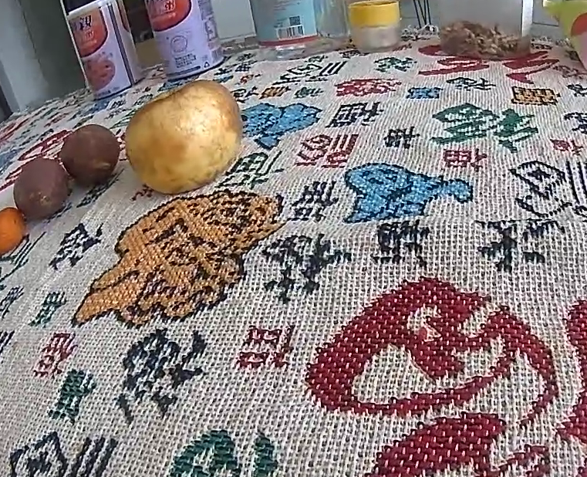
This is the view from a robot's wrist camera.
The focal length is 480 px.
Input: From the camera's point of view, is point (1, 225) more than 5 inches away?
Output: yes
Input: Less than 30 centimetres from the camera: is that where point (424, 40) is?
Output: no
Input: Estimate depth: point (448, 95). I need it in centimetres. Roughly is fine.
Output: 30 centimetres
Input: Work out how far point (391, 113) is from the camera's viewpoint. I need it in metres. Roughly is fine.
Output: 0.29 metres
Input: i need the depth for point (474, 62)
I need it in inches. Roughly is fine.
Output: 14 inches
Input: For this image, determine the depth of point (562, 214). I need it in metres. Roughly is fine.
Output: 0.18 metres
